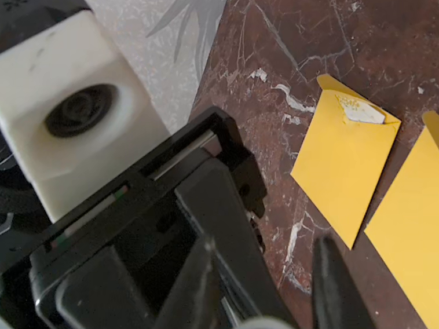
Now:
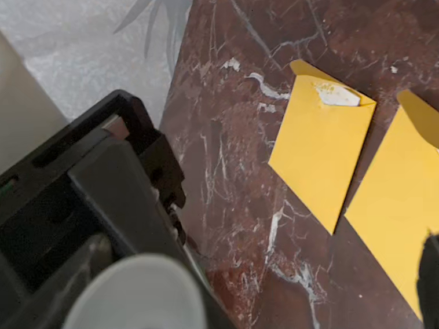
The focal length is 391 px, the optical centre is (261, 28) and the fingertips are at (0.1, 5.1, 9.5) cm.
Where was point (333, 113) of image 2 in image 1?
[357, 129]
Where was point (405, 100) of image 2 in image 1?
[430, 121]
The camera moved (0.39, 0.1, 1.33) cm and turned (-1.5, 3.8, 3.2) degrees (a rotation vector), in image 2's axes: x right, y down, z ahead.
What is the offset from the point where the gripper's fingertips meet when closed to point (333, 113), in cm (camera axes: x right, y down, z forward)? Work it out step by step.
In image 1: (357, 129)
Lens distortion: small
Corrected for the turn = (357, 129) rotated by (1.5, -3.8, -3.2) degrees = (334, 112)
Shift in x = 334 - 333 = 1 px, too small to triangulate
Depth ≈ 34.9 cm
Right of the camera ≈ 6.4 cm
Down from the camera ≈ 7.1 cm
From the fingertips = (right, down, depth) - fingertips = (6.4, 7.1, 34.9) - (0.1, 5.1, 9.5) = (6.3, 2.0, 25.4) cm
Between the fingers? no
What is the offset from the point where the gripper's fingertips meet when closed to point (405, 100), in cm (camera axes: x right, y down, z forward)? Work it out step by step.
In image 1: (430, 121)
Lens distortion: small
Corrected for the turn = (430, 121) rotated by (1.5, -3.8, -3.2) degrees = (404, 99)
Shift in x = 404 - 405 = -1 px, too small to triangulate
Depth ≈ 27.3 cm
Right of the camera ≈ 10.0 cm
Down from the camera ≈ 4.7 cm
From the fingertips = (right, down, depth) - fingertips = (10.0, 4.7, 27.3) - (0.1, 5.1, 9.5) = (9.9, -0.4, 17.8) cm
Between the fingers? no
